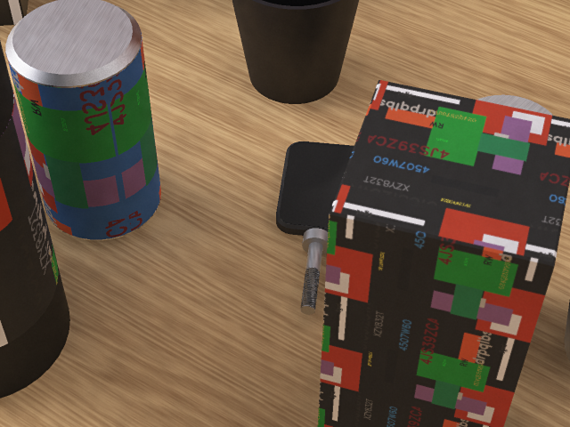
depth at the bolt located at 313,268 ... 0.56 m
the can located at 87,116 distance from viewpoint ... 0.51 m
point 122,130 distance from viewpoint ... 0.53 m
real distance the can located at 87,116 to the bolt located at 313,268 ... 0.14 m
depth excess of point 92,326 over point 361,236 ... 0.20 m
